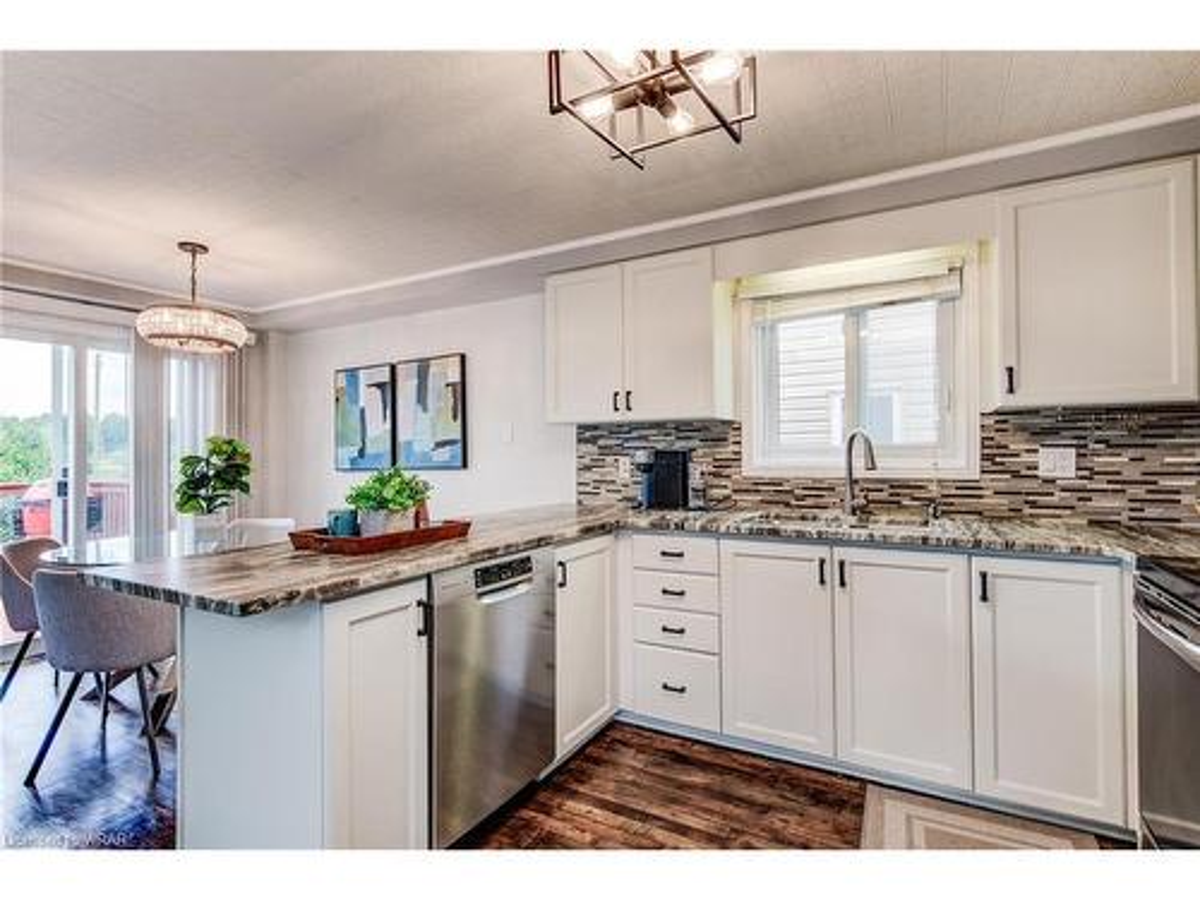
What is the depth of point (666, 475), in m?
2.99
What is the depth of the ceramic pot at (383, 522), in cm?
181.2
